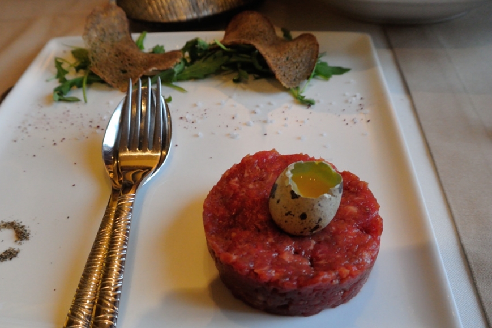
**Question:** Let me check the distance from the toasted bread chip @ (120, 49) to the ring of ground pepper @ (5, 255). (in millimeters) Return JSON.
**Answer:** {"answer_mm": 169}

**Question:** From the camera's point of view, is the raw minced beef mound or the ring of ground pepper farther away? Return JSON.
**Answer:** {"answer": "ring of ground pepper"}

**Question:** Give me the direct distance from the raw minced beef mound @ (282, 253) to the quail egg shell @ (306, 197). (in millimeters) Return JSON.
**Answer:** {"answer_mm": 25}

**Question:** distance camera pixel (414, 211)
(in millimeters) Return JSON.
**Answer:** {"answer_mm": 215}

